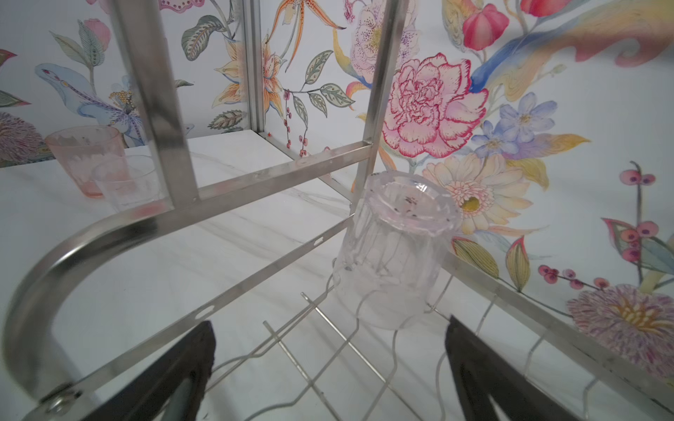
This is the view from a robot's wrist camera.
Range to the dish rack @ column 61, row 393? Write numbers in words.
one hundred five millimetres
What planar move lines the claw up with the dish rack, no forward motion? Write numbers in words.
left one hundred eighteen millimetres and down thirty-three millimetres
